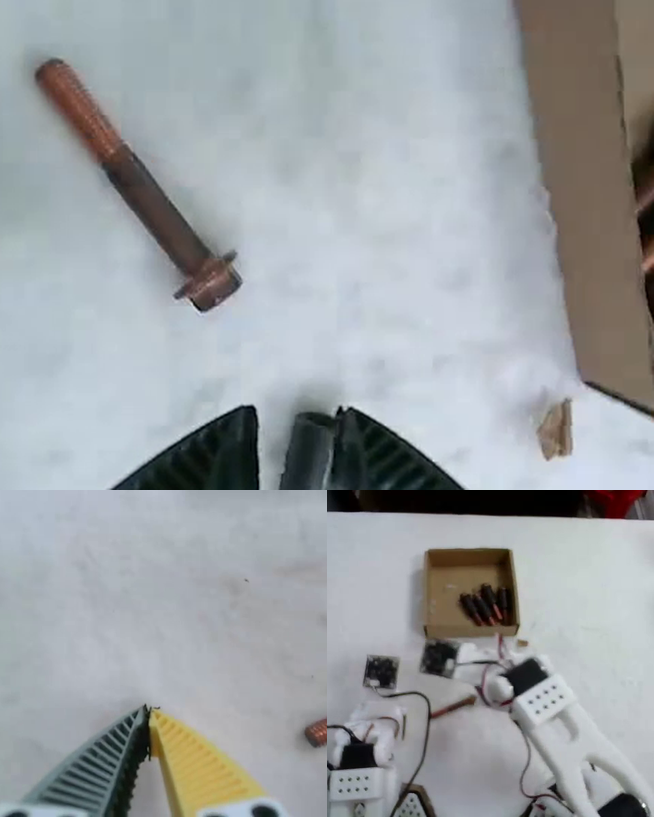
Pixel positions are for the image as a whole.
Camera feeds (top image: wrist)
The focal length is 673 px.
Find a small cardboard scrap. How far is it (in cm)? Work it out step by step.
Location: (554, 426)
Opposite edges: (553, 406), (555, 458)
Size in the image = sqrt((555 - 553)^2 + (458 - 406)^2) = 52 px
Physical size: about 1.9 cm
Depth = focal length * physical size / size in the image = 673 * 1.9 / 52 = 24.6 cm
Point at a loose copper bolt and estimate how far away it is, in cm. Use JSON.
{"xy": [135, 184], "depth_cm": 17.4}
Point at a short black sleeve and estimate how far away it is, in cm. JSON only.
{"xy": [309, 475], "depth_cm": 19.7}
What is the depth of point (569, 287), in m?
0.22
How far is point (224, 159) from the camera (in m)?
0.19
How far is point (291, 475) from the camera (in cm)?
20.0
